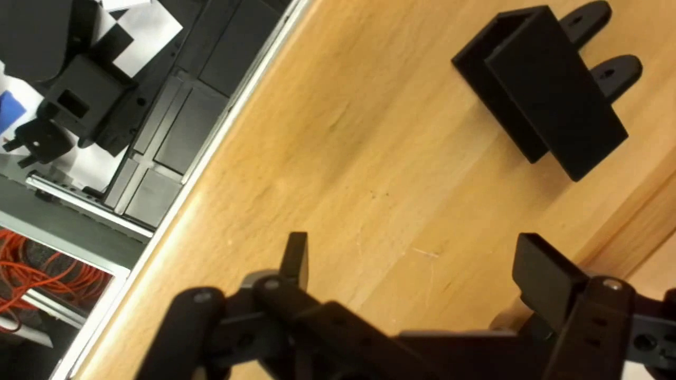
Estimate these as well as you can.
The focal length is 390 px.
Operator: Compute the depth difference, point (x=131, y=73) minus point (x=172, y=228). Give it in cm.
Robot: 18.4 centimetres.
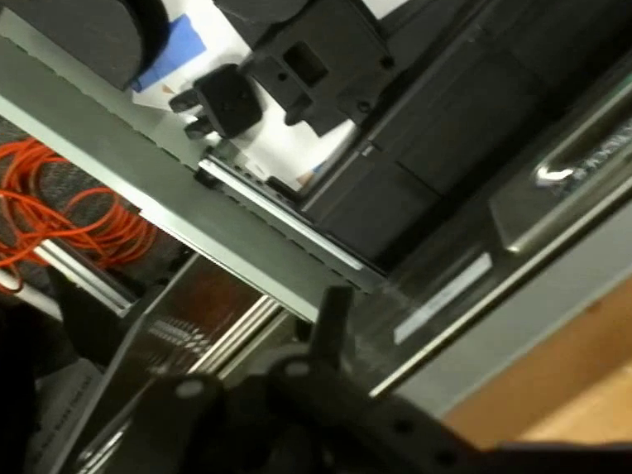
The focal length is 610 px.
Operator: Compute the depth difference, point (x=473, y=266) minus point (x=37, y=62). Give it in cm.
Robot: -10.5 centimetres.
